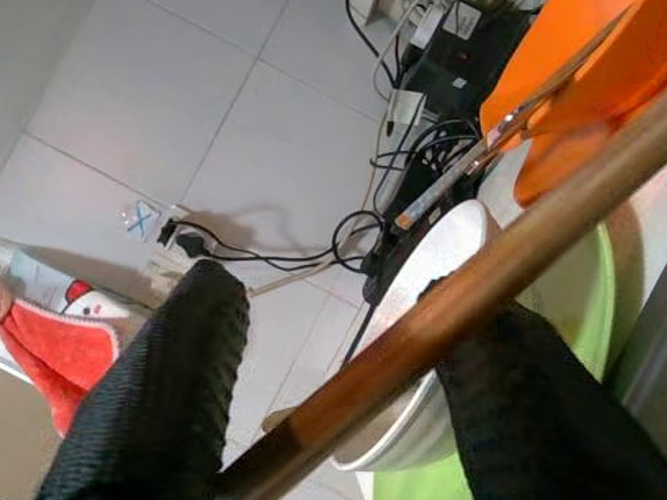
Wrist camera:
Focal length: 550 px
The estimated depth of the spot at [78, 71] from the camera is 857 mm.
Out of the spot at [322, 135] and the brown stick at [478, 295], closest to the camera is the brown stick at [478, 295].
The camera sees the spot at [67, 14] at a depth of 855 mm.
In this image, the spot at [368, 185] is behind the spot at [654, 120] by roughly 804 mm.
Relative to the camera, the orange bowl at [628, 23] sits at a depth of 259 mm.
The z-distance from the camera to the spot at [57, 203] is 851 mm.
